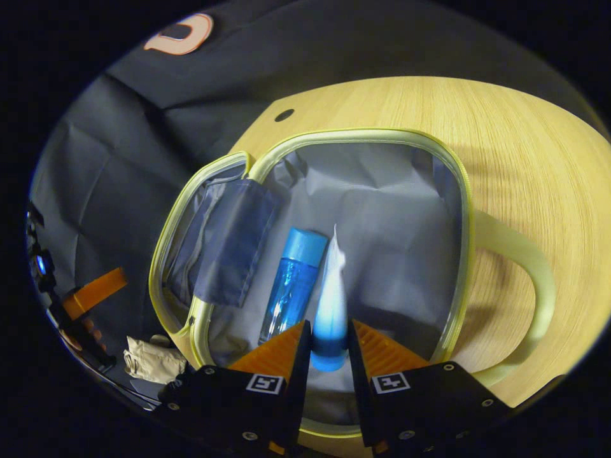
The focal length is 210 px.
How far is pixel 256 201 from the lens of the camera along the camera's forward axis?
22.0 centimetres

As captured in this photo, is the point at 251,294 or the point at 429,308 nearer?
the point at 429,308

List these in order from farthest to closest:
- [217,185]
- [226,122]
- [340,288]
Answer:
[226,122] → [217,185] → [340,288]

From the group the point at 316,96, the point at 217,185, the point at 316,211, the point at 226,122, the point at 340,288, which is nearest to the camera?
the point at 340,288

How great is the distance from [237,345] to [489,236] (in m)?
0.301

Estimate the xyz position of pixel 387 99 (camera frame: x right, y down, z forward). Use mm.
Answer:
(132, -256, 262)

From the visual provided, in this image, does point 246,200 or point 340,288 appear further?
point 246,200

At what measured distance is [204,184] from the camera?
0.337 m

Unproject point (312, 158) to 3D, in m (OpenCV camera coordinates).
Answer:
(0.006, -0.095, 0.228)

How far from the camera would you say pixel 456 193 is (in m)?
0.124

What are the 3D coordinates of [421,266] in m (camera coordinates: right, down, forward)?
(0.100, 0.037, 0.155)

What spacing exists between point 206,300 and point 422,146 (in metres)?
0.253

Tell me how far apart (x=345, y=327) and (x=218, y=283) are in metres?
0.134

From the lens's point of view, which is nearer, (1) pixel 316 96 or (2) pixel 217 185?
(2) pixel 217 185

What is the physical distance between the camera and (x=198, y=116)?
0.533 metres

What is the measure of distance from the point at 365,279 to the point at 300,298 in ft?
0.212

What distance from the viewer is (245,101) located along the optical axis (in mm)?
486

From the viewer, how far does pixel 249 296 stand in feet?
0.713

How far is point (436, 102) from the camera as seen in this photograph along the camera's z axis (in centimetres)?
20.8

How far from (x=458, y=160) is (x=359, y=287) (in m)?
0.151

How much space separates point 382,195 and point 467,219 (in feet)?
0.368

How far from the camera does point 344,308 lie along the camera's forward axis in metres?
0.123

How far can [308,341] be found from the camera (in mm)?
116
